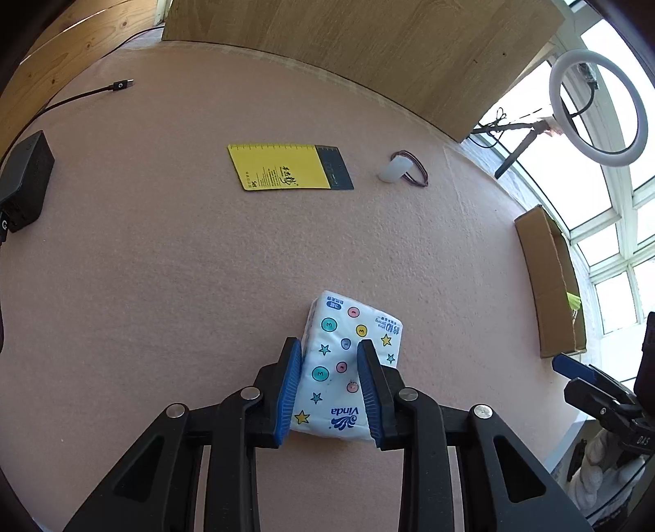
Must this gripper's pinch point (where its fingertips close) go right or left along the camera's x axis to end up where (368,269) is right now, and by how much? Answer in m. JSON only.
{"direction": "right", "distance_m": 0.029}

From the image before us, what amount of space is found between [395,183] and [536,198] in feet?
2.385

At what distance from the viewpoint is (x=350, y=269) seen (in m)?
0.174

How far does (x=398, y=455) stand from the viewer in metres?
0.140

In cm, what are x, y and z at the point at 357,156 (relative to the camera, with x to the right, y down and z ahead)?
(2.8, -11.9, 22.3)

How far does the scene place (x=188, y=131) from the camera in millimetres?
156

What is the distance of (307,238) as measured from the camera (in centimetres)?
16.8

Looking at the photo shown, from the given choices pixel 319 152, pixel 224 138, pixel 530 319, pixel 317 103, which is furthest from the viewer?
pixel 530 319

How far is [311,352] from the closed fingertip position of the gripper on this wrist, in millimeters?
15

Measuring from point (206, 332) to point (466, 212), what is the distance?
1.021 ft

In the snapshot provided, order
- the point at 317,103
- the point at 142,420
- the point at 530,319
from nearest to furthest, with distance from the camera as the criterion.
the point at 142,420, the point at 317,103, the point at 530,319

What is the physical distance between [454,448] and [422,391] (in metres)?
0.070

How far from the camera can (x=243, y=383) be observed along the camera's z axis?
12.1 centimetres

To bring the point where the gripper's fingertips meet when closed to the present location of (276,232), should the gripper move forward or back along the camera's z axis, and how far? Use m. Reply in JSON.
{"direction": "forward", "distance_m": 0.029}

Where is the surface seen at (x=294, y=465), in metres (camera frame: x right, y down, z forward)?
(-0.020, 0.106, 0.114)

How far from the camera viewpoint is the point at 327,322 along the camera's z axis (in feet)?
0.410

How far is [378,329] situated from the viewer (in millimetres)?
132

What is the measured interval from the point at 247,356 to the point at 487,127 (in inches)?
24.18

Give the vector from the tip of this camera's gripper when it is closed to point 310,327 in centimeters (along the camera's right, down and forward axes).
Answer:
(-0.9, -1.1, -0.7)

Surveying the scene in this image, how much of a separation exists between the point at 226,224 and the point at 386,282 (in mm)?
119

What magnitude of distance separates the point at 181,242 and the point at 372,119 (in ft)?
0.872

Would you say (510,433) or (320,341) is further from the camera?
(320,341)

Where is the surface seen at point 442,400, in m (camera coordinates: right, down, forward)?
(0.091, 0.097, 0.170)

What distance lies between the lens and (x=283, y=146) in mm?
187

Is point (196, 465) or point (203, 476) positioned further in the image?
point (203, 476)

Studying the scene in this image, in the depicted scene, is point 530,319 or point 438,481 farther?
point 530,319

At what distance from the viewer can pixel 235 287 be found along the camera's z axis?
0.137 meters
